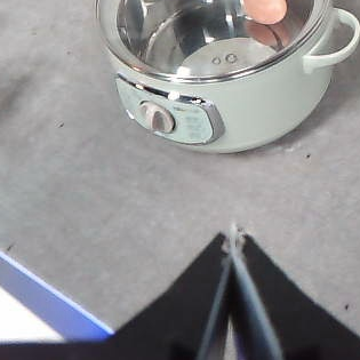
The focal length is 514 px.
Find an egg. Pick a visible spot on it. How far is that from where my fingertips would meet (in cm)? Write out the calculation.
Where the fingertips would meet: pixel (237, 244), depth ≈ 13.4 cm
Egg: pixel (265, 2), depth ≈ 58.8 cm
Ahead = object depth - fingertip depth = 58.8 - 13.4 = 45.4 cm
Right of the fingertips ≈ 3.2 cm
Down from the fingertips ≈ -18.8 cm
Distance = √(ahead² + right² + down²) = √(45.4² + 3.2² + (-18.8)²) = 49.2 cm
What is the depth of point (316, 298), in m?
0.47
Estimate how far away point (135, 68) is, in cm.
48.7
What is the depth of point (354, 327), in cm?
45.2
